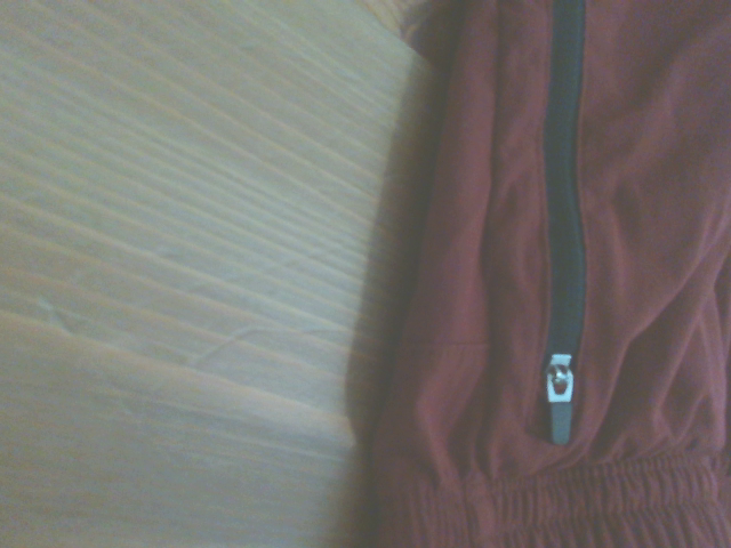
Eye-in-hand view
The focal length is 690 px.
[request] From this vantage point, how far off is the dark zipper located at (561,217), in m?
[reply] The depth is 0.165m.
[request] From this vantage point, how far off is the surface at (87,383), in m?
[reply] The depth is 0.119m.
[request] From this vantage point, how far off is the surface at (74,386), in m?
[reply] The depth is 0.117m.
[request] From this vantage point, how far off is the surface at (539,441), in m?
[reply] The depth is 0.164m.
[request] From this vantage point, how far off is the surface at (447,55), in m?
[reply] The depth is 0.175m.
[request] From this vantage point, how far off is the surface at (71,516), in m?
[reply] The depth is 0.117m.
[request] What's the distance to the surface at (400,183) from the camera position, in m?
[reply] I'd estimate 0.165m.
